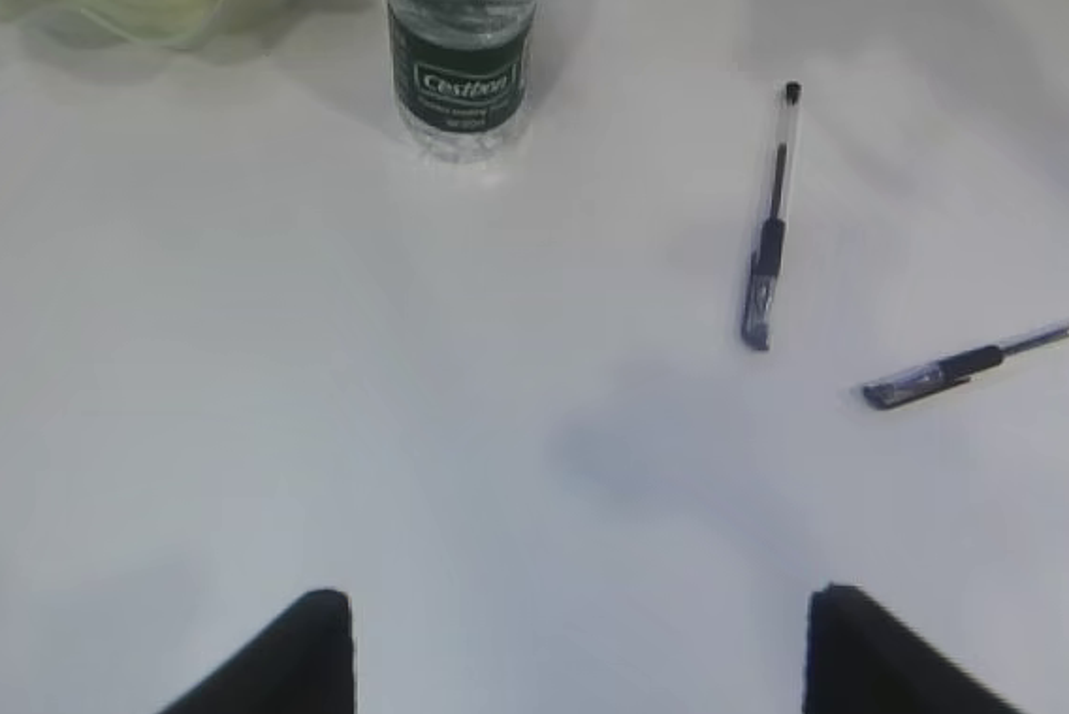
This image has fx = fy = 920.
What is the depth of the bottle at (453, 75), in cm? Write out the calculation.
True size ≈ 5.6 cm
Edge pixels: (394, 75), (526, 75)
Size in pixels = 526 − 394 = 132 px
Distance = focal length × true size ÷ size in pixels = 920 × 5.6 ÷ 132 = 39.0 cm
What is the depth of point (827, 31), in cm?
48.7
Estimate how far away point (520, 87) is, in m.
0.41
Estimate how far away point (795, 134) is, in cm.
46.1
